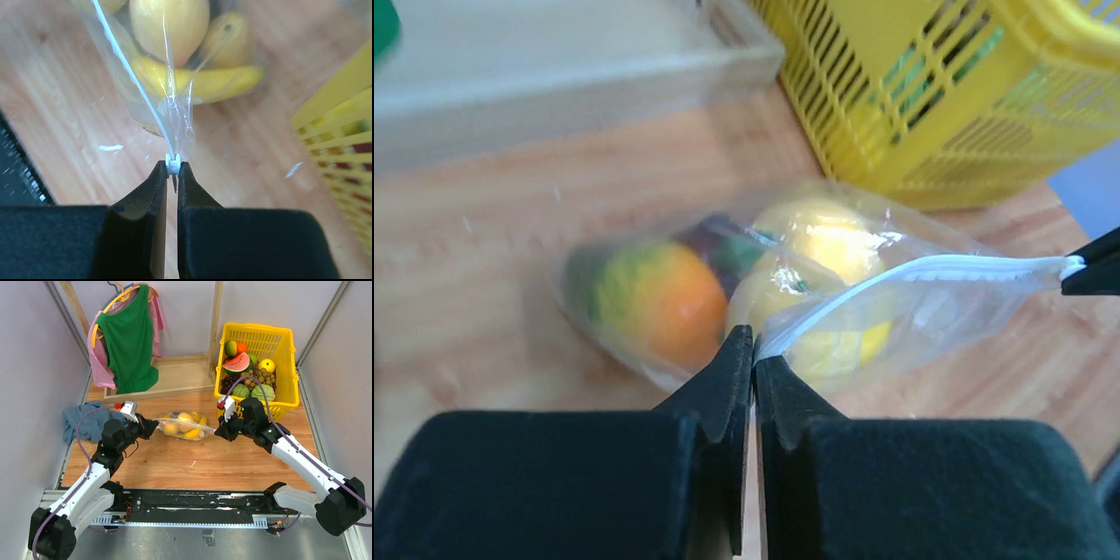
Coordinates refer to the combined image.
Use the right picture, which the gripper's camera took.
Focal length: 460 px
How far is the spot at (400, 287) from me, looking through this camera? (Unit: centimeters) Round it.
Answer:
I'd say 27 centimeters.
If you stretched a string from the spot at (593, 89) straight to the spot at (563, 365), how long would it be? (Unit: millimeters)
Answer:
Just about 204 millimeters.
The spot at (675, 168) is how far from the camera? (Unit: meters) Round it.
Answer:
That's 0.40 meters.
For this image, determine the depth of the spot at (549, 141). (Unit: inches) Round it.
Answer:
Maybe 14 inches.
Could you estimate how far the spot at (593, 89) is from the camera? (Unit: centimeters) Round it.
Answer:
Around 34 centimeters.
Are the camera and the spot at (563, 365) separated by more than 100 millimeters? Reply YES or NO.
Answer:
YES
